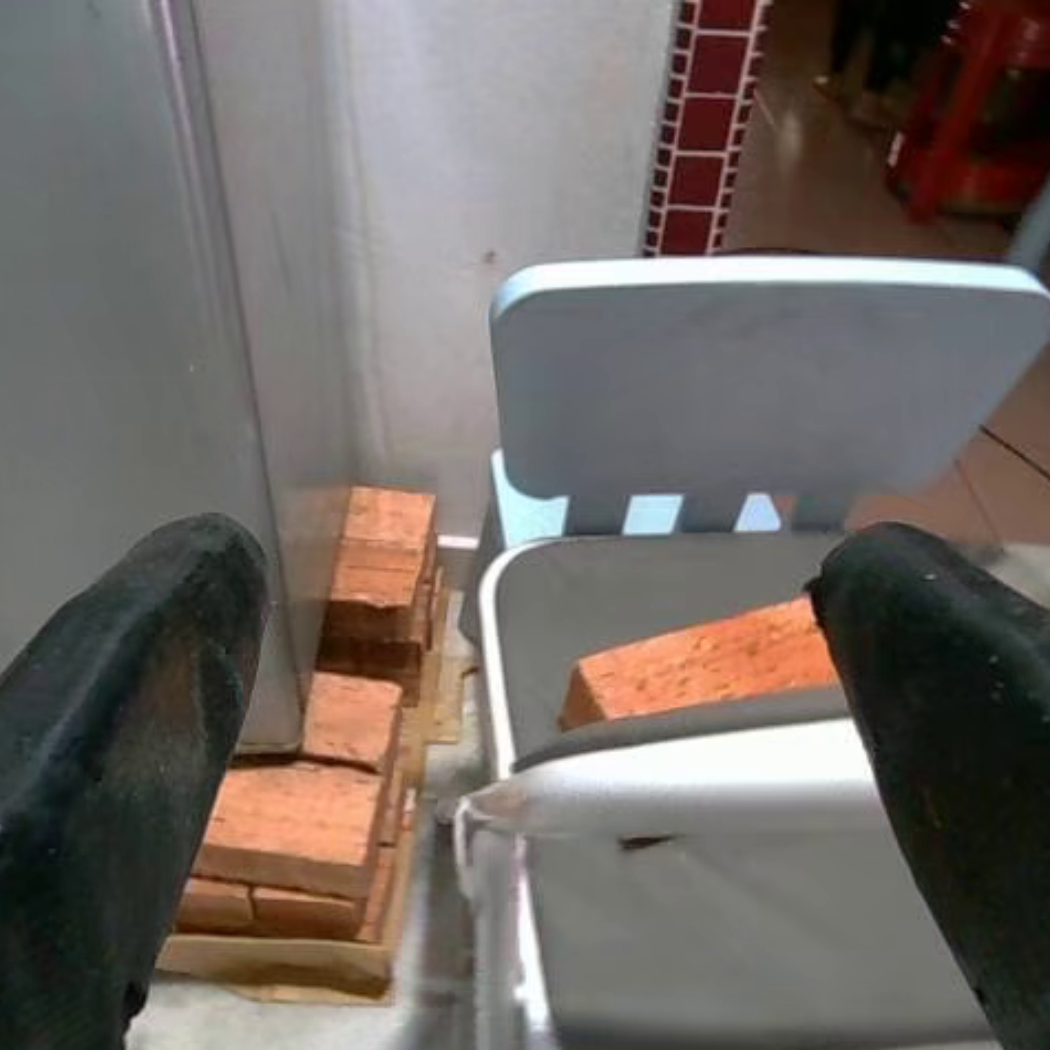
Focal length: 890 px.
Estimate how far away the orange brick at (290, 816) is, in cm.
71.3
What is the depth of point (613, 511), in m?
0.68
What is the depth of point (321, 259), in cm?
77.5
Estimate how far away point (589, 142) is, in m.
0.83
